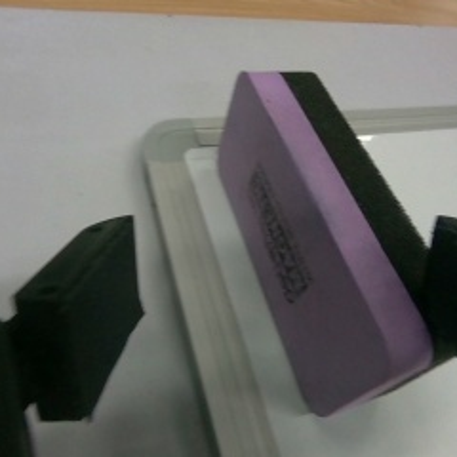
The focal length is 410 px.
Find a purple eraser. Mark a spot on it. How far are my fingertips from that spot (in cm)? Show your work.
Where the fingertips would meet: at (279, 256), depth ≈ 11.4 cm
Purple eraser: at (349, 320), depth ≈ 10.4 cm
Ahead = object depth − fingertip depth = 10.4 − 11.4 = -1.0 cm
Right of the fingertips ≈ 1.7 cm
Down from the fingertips ≈ 1.6 cm
Distance = √(ahead² + right² + down²) = √((-1.0)² + 1.7² + 1.6²) = 2.5 cm
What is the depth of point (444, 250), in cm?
8.2
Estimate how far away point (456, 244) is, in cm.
7.9
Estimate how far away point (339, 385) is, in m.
0.112
